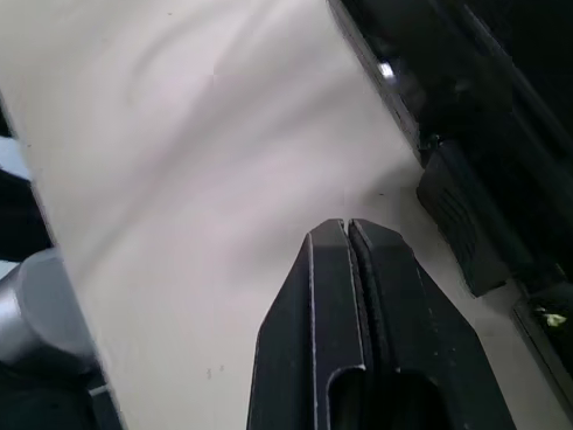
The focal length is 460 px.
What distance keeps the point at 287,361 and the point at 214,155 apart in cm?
10.9

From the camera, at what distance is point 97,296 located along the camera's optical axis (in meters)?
0.159

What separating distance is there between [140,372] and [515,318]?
10.9cm

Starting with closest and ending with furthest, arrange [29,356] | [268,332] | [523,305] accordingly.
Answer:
[268,332]
[523,305]
[29,356]

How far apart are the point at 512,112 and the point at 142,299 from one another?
121 millimetres

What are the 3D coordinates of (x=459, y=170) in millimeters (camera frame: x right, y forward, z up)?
(36, 97, 9)

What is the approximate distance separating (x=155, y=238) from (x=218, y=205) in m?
0.026

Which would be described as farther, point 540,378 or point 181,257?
point 181,257

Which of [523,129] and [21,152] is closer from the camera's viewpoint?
[523,129]

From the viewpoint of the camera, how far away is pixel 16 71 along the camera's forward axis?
0.207m

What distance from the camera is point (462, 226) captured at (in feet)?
0.331

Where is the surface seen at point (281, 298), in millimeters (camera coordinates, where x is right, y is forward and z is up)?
(-1, 72, -13)

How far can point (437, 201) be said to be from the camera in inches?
4.44

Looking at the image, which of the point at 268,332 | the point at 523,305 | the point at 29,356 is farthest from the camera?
the point at 29,356

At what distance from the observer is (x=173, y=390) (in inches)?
5.49

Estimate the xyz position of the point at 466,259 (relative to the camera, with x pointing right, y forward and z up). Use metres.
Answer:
(0.043, 0.110, -0.011)

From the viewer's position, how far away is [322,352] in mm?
61

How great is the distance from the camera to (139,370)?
145 millimetres

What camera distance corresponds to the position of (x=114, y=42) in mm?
192

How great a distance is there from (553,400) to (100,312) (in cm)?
13.4

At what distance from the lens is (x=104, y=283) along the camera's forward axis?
16.0cm

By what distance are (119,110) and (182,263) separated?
72 millimetres

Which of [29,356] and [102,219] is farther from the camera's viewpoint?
[29,356]
